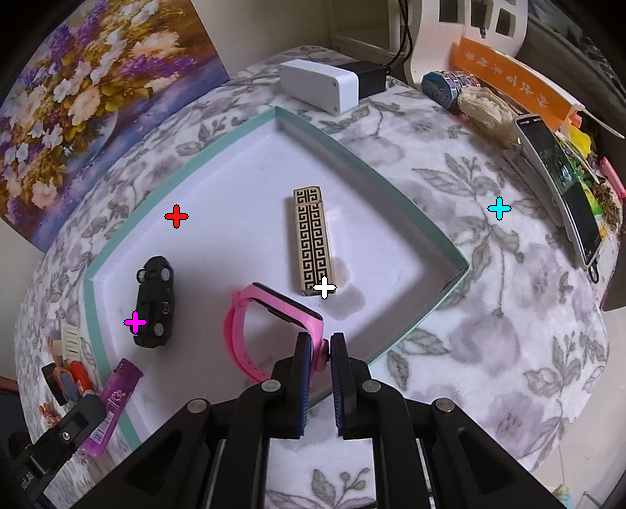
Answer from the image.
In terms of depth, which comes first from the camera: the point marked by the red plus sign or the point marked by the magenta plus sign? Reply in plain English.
The point marked by the magenta plus sign, by the look of it.
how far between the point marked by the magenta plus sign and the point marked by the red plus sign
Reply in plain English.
It's about 112 millimeters.
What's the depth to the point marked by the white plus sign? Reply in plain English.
148 millimeters or so.
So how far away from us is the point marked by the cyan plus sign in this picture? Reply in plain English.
Estimated at 164 millimeters.
